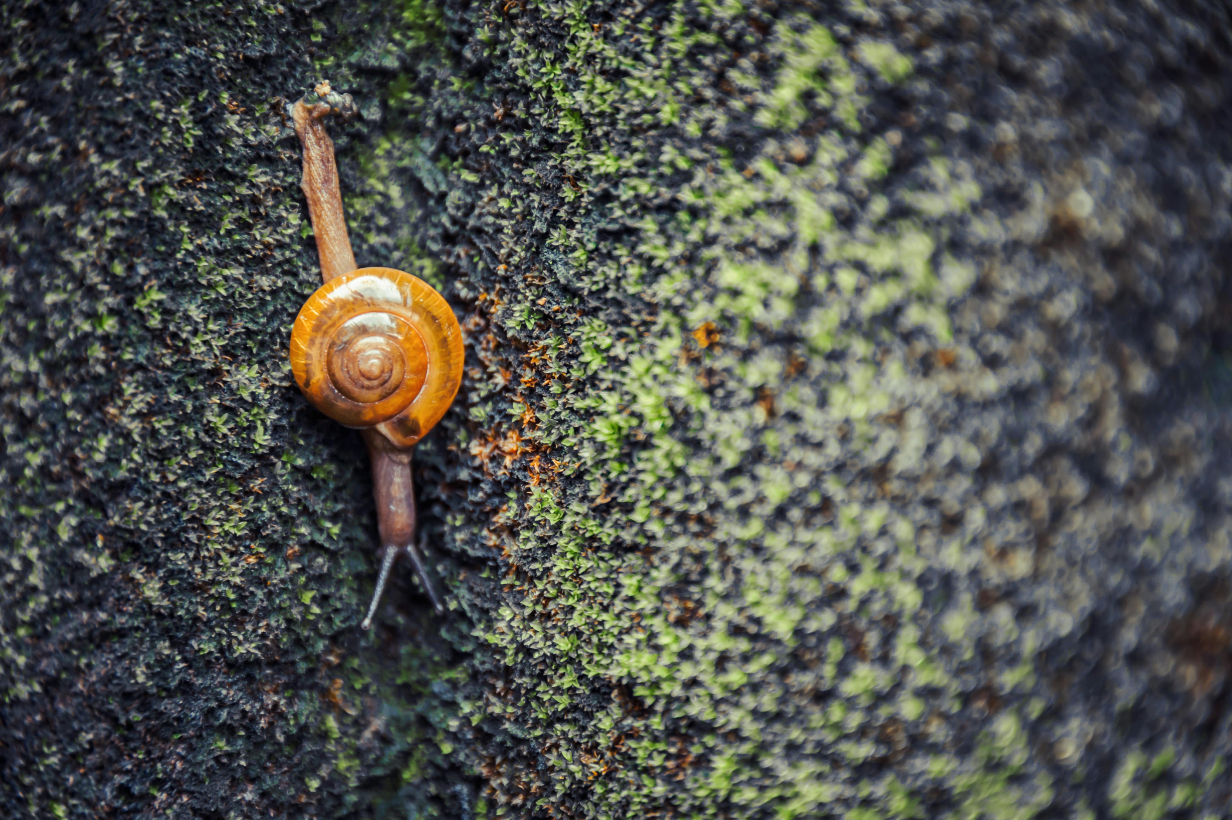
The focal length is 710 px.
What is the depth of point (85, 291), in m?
0.073
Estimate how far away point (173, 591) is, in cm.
7.4
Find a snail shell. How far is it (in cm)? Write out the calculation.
Pixel: (378, 353)
Edge pixels: (311, 296), (446, 410)
Apparent size = √((446 − 311)² + (410 − 296)²) = 177 px
Real size ≈ 1.9 cm
Distance from the camera = focal length × real size / apparent size = 710 × 1.9 / 177 = 7.6 cm
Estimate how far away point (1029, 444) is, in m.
0.067
